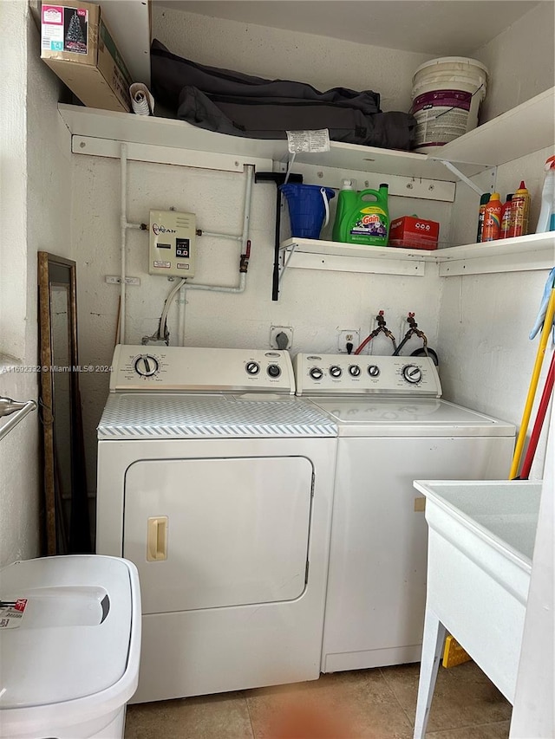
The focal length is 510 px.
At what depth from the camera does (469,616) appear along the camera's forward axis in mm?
1309

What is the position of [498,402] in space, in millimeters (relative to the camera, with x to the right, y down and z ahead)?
(913, 136, 2125)

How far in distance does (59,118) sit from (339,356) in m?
1.45

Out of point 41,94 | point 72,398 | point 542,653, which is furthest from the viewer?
point 72,398

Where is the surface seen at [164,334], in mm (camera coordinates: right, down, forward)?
(-495, -152, 2248)

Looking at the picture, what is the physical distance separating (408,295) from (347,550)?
1296 millimetres

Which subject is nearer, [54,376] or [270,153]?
[54,376]

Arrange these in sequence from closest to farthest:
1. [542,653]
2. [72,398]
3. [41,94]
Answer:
[542,653]
[41,94]
[72,398]

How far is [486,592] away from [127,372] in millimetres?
1467

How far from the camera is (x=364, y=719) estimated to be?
175cm

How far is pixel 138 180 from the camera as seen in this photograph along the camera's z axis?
7.16ft

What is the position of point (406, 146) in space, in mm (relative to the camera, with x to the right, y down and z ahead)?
(545, -942, 2172)

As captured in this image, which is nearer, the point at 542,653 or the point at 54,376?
the point at 542,653

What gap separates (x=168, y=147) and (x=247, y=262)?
58 centimetres

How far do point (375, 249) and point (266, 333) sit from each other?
0.62 metres

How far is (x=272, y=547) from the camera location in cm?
175

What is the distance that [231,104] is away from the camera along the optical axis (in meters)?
1.96

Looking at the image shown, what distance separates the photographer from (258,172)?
88.9 inches

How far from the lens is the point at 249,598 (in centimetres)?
175

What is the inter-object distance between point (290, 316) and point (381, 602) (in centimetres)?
127

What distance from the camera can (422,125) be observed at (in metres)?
2.18

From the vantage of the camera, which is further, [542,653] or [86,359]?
[86,359]

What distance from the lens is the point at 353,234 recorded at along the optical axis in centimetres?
220
